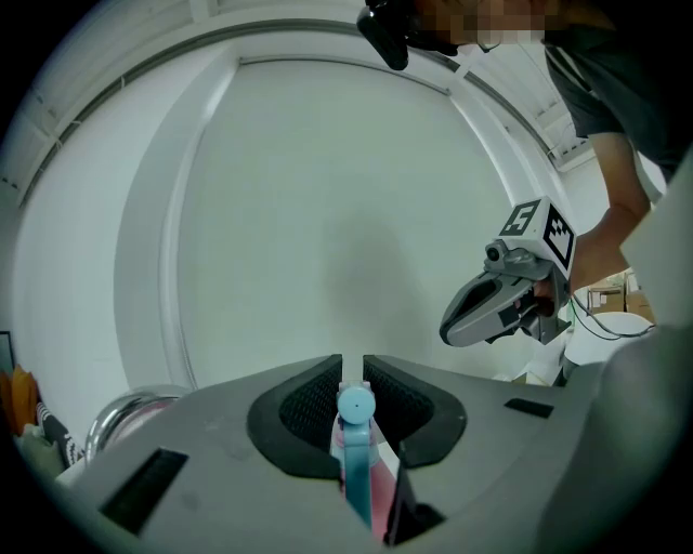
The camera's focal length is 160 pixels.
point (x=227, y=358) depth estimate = 31.9 centimeters
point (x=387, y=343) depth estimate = 41.0 centimeters
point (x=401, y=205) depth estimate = 47.0 centimeters
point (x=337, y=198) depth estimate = 42.9 centimeters
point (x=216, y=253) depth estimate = 34.2 centimeters
